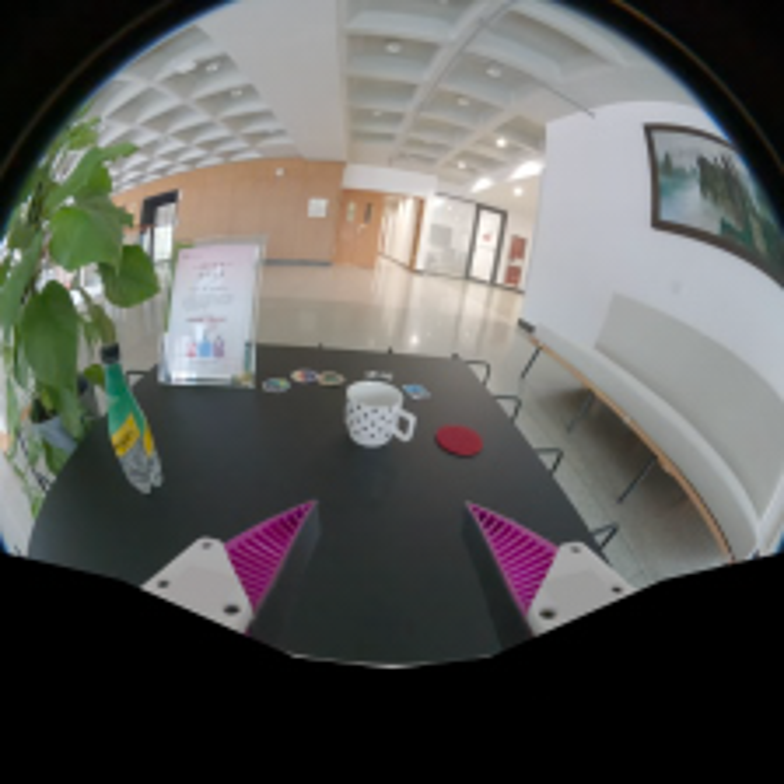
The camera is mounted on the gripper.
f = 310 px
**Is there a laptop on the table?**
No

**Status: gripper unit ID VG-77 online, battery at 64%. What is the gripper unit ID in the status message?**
VG-77

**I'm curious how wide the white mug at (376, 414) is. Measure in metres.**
About 0.105 metres

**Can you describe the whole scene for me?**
A dark table stands in a bright indoor lobby, holding a spotted mug, a bottle, a sign in a clear stand, a red disc and a few small colourful flat items. A leafy plant is on the left, and a padded bench runs along the right wall below a framed picture. Two magenta gripper fingers reach in from the bottom of the view.

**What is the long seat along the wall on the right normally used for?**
Sitting on

